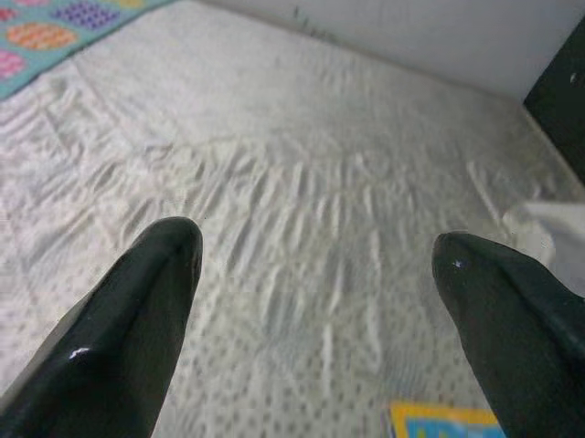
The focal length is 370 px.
<question>The spot at (335, 76) or the spot at (504, 342), which one's closer?</question>
<answer>The spot at (504, 342)</answer>
<question>Find the depth of the spot at (183, 161). In inches, please.</question>
<answer>24.6 inches</answer>
<question>What's the z-distance of the spot at (354, 384) from the camera? In inches, please.</question>
<answer>16.8 inches</answer>
<question>Depth estimate for the spot at (62, 243), please. In inches, please.</question>
<answer>18.3 inches</answer>
